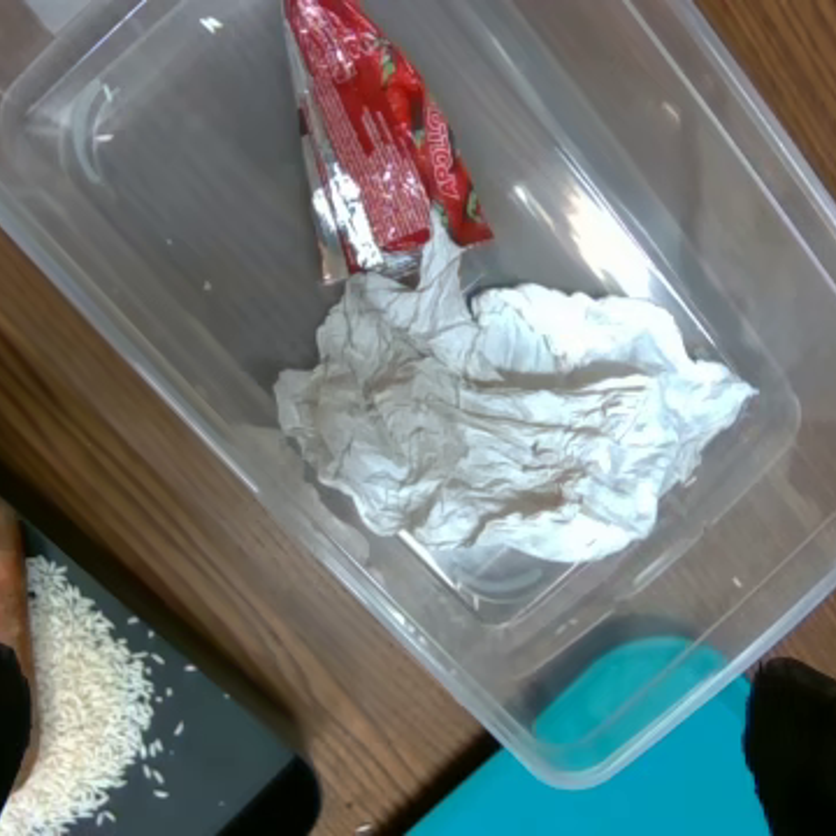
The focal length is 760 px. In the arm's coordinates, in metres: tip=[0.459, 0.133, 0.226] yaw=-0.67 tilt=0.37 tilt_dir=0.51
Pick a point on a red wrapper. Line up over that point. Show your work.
Red wrapper: pixel (384, 166)
Spot straight below the gripper: (314, 453)
Gap right in the image ≈ 0.025 m
Gap up in the image ≈ 0.105 m
Image right, in the arm's axes = (cos(yaw), sin(yaw)) = (cos(-0.67), sin(-0.67)) = (0.784, -0.621)
Image up, in the arm's axes = (-sin(yaw), cos(yaw)) = (0.621, 0.784)
Move = gap right × image right + gap up × image up = 0.025 × (0.784, -0.621) + 0.105 × (0.621, 0.784) = (0.085, 0.067) m
Target = tip + move = (0.459, 0.133) + (0.085, 0.067) = (0.544, 0.200) m
Length of the move = √(0.085² + 0.067²) = 0.108 m
Lined up already (within 0.02 m)? 0.108 ≥ 0.02, so no
